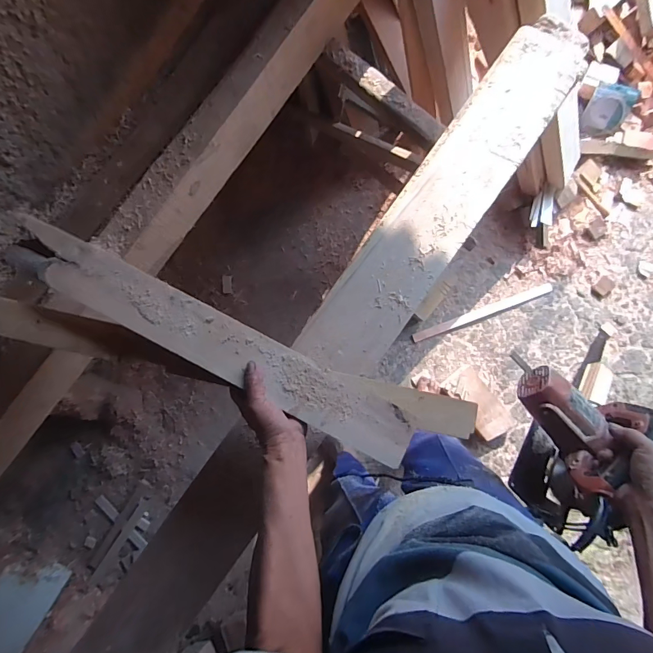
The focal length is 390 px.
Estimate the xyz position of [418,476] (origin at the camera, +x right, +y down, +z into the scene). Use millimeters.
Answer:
(167, 271, 705)

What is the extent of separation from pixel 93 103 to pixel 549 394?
0.960m

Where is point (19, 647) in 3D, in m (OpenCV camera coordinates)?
(-0.902, 0.945, 1.151)

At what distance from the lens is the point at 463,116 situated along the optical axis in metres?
0.686

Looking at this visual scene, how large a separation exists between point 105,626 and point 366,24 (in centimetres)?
141.4

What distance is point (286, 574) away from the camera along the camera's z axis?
439mm

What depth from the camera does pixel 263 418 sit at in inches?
20.48

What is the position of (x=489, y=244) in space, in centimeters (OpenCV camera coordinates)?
(56.8, -28.8, 136.7)

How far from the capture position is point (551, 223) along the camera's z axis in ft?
4.244

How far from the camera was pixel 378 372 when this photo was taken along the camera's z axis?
1.353 m

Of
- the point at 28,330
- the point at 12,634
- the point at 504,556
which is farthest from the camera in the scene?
the point at 12,634

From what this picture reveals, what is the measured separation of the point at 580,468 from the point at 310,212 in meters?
1.085

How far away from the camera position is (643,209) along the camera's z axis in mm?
1342

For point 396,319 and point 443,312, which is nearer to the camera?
point 396,319

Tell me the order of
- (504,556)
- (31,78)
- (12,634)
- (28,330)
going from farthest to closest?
(12,634), (31,78), (28,330), (504,556)

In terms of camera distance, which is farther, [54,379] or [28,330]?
[54,379]

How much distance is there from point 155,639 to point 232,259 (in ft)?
3.379

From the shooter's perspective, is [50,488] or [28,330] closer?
[28,330]

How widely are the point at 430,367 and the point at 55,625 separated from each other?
1429mm

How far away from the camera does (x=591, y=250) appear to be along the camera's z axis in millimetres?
1347

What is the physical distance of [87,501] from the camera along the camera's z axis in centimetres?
131.2

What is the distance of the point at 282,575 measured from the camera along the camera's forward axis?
0.437m

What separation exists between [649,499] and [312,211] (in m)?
1.164
